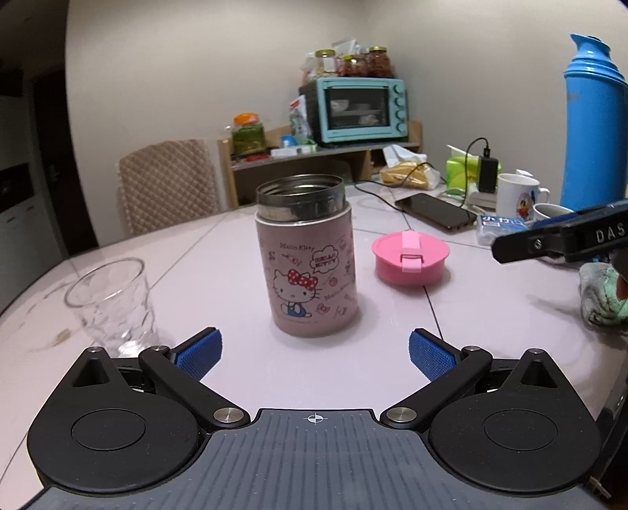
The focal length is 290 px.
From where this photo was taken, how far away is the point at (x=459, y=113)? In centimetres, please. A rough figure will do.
95 cm
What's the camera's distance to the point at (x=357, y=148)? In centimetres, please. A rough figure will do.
114 cm
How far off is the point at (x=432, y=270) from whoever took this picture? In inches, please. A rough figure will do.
12 in
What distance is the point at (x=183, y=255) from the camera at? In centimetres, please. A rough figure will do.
46 cm
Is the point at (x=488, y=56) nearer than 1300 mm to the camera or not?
yes
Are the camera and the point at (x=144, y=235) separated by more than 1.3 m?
no
